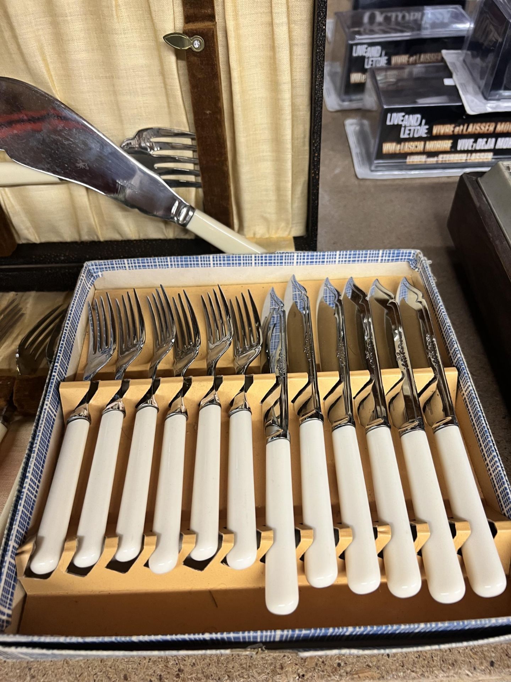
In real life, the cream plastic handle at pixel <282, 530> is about 94 millimetres long.
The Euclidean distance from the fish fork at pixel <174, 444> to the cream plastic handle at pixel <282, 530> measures 83 millimetres.
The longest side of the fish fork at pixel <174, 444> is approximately 163 millimetres.
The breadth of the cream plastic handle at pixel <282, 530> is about 14 millimetres.
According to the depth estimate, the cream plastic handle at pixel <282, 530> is 326 millimetres from the camera.
